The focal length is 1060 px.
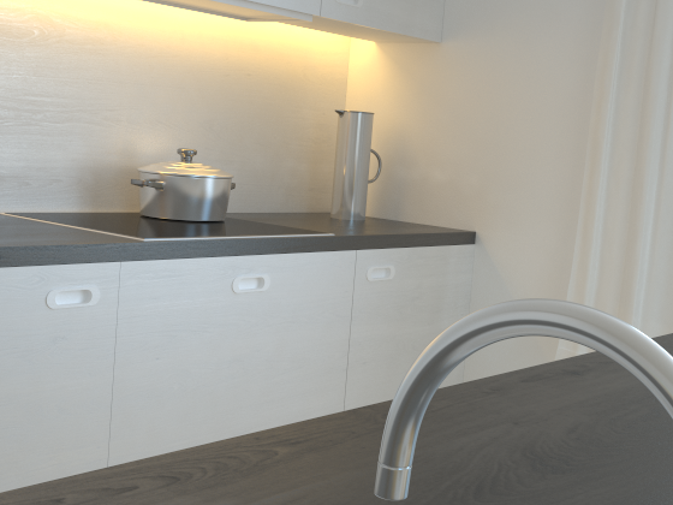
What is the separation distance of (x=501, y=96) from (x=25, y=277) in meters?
1.71

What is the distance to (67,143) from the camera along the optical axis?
2895mm

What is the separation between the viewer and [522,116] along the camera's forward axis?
3270 millimetres

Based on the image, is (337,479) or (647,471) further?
(647,471)

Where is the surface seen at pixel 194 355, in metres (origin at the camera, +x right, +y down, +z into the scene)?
(-0.33, 0.24, 2.54)

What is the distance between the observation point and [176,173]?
2871mm

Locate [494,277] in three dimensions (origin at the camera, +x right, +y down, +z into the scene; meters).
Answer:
(0.50, 0.08, 3.36)

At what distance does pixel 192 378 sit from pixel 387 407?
1.52 m

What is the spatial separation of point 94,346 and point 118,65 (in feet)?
3.24

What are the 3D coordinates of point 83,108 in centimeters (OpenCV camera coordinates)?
(-68, -39, 292)

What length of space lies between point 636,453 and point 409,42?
2.73m

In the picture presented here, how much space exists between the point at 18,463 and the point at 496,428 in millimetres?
1454

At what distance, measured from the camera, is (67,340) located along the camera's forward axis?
2260 millimetres

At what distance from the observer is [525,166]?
3269 millimetres

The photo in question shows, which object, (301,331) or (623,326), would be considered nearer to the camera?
(623,326)

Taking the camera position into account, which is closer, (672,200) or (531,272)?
(672,200)

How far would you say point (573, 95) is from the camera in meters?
3.15

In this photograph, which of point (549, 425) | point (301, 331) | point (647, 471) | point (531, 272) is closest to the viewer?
point (647, 471)

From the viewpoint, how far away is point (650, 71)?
9.51 feet

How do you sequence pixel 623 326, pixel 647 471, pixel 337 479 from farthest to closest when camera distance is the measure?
pixel 647 471 → pixel 337 479 → pixel 623 326

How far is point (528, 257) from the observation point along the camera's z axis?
10.7 feet

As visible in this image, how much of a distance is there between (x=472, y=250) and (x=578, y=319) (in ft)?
10.0

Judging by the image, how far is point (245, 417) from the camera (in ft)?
8.84
